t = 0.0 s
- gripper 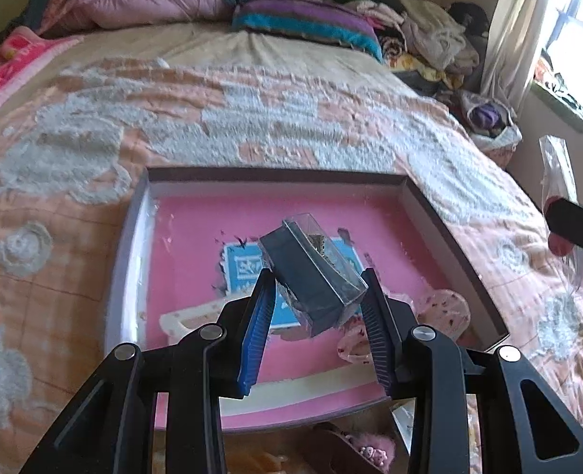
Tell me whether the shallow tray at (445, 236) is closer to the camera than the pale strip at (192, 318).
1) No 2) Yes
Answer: 1
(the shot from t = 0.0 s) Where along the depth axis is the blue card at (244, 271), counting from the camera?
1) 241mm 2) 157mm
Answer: 1
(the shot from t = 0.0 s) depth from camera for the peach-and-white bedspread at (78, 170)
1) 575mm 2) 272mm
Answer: 2
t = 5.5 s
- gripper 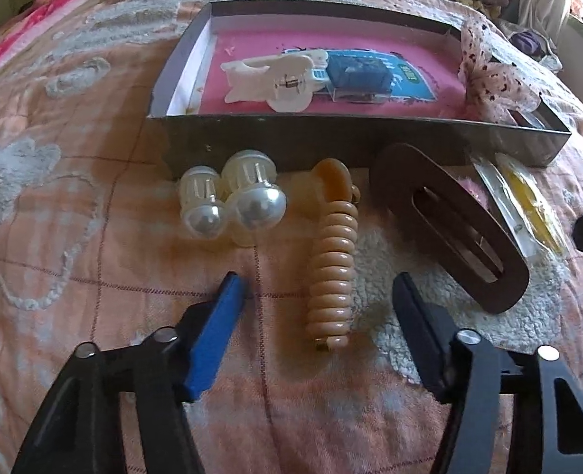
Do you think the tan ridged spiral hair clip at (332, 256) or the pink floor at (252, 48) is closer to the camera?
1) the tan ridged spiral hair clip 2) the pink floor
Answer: 1
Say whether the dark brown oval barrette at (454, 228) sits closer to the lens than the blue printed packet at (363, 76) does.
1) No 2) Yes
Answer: 2
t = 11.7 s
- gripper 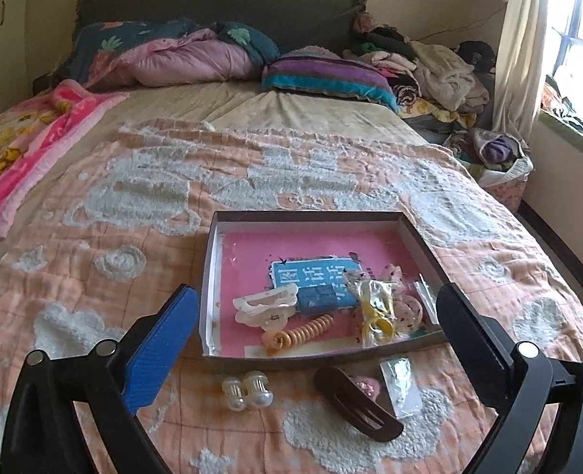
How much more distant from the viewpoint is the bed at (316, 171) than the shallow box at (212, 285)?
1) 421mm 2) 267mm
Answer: 2
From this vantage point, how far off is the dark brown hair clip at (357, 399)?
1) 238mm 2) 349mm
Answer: 1
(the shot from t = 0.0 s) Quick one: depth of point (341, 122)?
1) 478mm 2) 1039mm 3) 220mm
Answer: 1
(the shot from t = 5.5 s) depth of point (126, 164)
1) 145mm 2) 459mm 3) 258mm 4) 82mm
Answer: 1
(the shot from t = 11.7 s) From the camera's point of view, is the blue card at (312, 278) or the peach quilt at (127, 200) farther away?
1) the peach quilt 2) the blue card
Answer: 1
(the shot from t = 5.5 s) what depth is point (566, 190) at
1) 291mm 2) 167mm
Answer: 2
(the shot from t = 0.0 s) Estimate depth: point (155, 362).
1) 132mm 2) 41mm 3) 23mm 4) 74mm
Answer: 4
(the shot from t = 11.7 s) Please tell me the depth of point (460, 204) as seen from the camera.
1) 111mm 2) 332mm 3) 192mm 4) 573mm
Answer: 4
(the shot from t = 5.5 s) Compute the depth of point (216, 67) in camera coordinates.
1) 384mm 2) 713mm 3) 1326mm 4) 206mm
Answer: 4
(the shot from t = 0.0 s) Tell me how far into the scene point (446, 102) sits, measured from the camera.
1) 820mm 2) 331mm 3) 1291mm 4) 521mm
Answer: 3
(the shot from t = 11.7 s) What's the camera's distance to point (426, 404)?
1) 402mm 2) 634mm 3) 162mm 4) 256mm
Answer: 4
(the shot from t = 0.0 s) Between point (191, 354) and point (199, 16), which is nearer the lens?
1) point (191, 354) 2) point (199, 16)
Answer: 1
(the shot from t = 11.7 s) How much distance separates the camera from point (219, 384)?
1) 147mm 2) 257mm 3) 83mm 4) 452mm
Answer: 2
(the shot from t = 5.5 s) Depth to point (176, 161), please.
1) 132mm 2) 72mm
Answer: 1
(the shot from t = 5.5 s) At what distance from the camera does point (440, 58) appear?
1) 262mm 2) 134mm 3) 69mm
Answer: 1
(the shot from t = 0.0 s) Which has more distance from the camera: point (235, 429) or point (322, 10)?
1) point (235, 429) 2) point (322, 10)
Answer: 2
